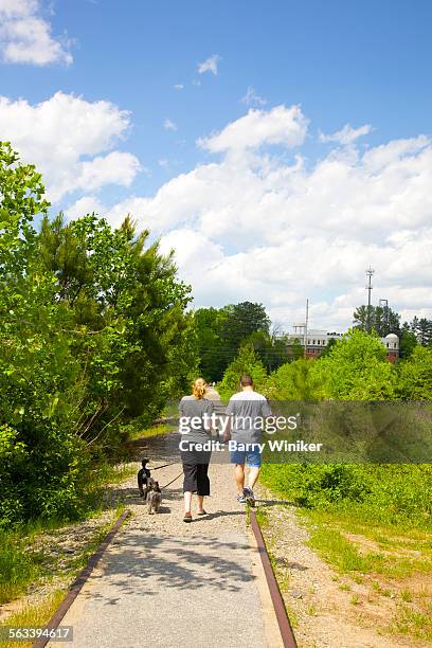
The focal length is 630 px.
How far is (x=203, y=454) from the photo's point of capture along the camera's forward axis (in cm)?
971

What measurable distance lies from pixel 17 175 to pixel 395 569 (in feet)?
21.4

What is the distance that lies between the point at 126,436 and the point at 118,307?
255 inches

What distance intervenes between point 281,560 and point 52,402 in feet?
12.4

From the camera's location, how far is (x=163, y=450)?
24531mm

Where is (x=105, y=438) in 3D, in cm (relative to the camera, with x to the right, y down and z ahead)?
(-301, 312, 1716)

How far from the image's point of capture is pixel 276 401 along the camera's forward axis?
18.3 metres

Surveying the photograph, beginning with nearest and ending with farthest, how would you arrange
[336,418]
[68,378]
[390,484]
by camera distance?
[68,378] → [390,484] → [336,418]

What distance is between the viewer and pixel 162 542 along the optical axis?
8516mm

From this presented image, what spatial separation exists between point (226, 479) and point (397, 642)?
10.3m

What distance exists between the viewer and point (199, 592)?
6.41m

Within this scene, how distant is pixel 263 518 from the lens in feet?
33.4

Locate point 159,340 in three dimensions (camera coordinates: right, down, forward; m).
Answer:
(-1.82, 0.53, 20.31)

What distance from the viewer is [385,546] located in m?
9.36

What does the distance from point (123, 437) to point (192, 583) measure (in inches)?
600

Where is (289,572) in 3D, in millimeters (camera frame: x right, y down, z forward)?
(877, 2959, 7516)

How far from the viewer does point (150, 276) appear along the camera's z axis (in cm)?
2091

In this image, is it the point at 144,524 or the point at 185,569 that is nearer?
the point at 185,569

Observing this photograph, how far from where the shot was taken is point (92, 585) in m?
6.63

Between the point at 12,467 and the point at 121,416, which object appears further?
the point at 121,416

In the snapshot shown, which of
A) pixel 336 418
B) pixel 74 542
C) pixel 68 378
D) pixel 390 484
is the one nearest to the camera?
pixel 68 378

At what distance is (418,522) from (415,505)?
4.14 ft

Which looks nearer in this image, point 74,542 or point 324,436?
point 74,542
